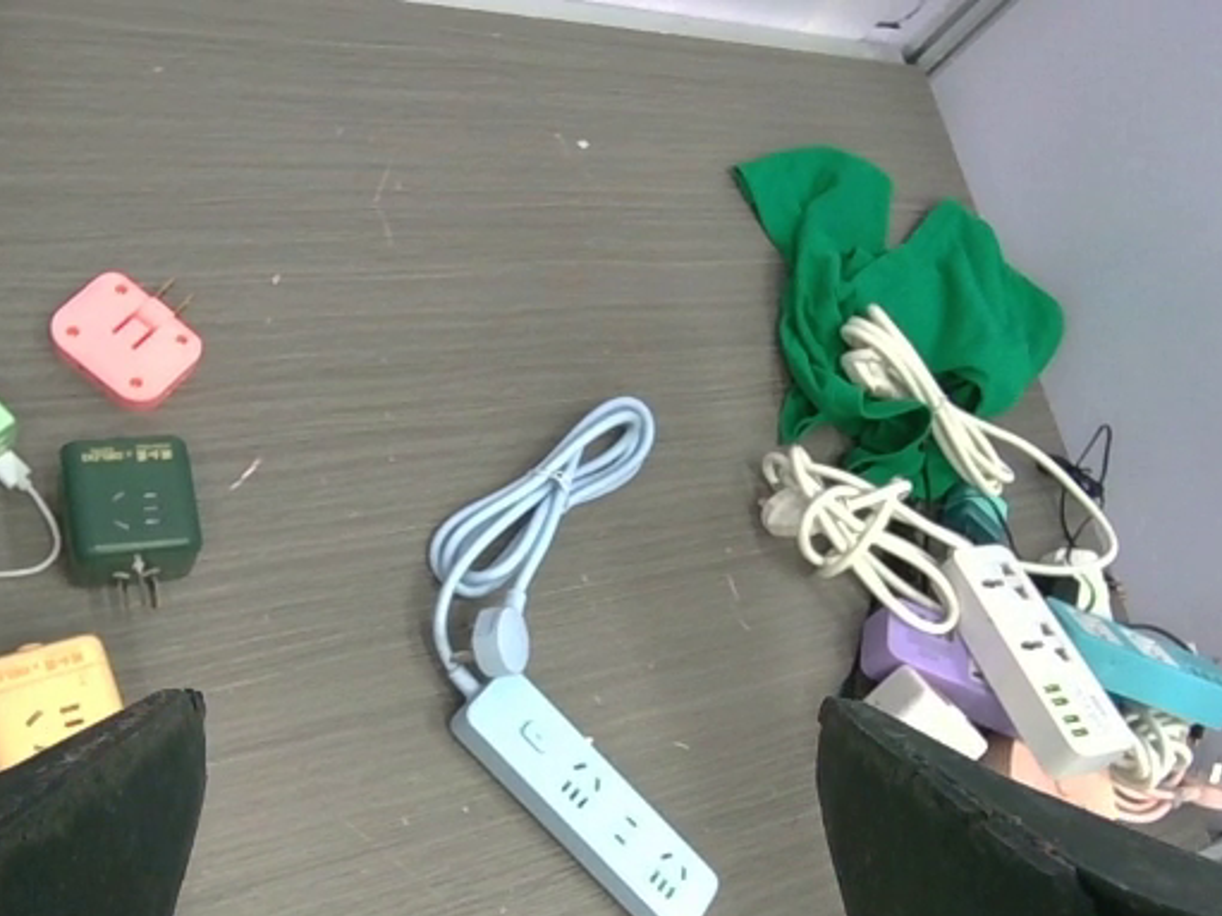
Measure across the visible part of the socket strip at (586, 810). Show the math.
True size: about 4.8 cm
Endpoints: (557, 838), (621, 777)
Size in pixels = sqrt((621 - 557)^2 + (838 - 777)^2) = 88 px
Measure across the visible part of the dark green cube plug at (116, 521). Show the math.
True size: about 5.5 cm
Endpoints: (69, 525), (196, 517)
Size in pixels = sqrt((196 - 69)^2 + (525 - 517)^2) = 127 px
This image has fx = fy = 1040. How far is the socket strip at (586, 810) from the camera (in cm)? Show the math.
Depth = focal length * true size / size in pixels = 1040 * 4.8 / 88 = 56.7 cm
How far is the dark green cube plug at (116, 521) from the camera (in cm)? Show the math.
Depth = focal length * true size / size in pixels = 1040 * 5.5 / 127 = 45.0 cm
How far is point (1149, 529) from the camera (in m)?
0.84
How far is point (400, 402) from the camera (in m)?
0.61
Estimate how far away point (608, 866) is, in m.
0.55
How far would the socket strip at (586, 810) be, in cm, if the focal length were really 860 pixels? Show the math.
Depth = focal length * true size / size in pixels = 860 * 4.8 / 88 = 46.9 cm
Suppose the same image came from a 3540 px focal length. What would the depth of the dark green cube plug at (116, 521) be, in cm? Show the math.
Depth = focal length * true size / size in pixels = 3540 * 5.5 / 127 = 153.3 cm
